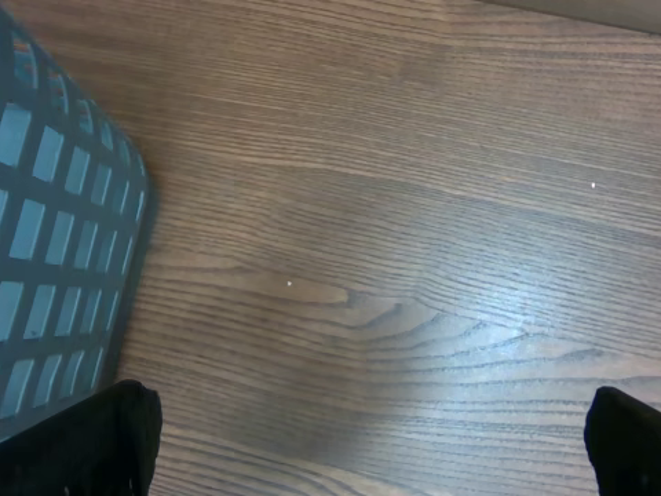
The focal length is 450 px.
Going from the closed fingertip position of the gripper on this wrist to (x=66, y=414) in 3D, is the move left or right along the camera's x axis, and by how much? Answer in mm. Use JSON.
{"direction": "left", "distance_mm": 51}

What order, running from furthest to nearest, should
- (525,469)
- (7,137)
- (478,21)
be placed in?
(478,21) > (525,469) > (7,137)

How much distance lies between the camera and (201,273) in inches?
13.55

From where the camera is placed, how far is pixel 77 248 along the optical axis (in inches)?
9.75

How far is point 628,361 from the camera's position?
301 mm

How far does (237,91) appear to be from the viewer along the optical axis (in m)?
0.367

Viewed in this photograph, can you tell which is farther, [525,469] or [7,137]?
[525,469]

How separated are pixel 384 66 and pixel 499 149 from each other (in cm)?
11.3

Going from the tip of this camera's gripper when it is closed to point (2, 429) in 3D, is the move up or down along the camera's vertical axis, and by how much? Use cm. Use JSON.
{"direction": "down", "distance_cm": 4.9}

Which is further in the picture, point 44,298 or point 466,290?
point 466,290

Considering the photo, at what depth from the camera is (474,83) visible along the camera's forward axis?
1.141 feet

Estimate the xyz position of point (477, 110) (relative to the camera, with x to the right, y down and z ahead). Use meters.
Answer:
(0.115, -0.108, 0.343)

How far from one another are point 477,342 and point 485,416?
52mm

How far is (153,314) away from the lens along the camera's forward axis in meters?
0.343

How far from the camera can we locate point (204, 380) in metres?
0.331

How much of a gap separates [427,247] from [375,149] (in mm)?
87

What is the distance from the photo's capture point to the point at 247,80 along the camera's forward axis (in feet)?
1.206

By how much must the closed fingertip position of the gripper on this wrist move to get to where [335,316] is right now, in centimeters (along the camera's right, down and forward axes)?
(-0.3, 1.6, 23.4)

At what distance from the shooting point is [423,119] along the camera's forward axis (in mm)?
347

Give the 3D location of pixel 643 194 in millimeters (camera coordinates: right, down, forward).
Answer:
(237, -40, 319)

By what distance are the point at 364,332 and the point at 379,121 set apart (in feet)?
0.536

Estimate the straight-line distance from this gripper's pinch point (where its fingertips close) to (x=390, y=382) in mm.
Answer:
233

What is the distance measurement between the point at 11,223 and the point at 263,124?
0.201 meters

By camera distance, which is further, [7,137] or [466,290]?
[466,290]

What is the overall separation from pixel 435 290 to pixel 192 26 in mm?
294

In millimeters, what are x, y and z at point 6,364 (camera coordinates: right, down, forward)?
(-144, 52, 210)

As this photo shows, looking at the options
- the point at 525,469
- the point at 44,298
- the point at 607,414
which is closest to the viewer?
the point at 607,414
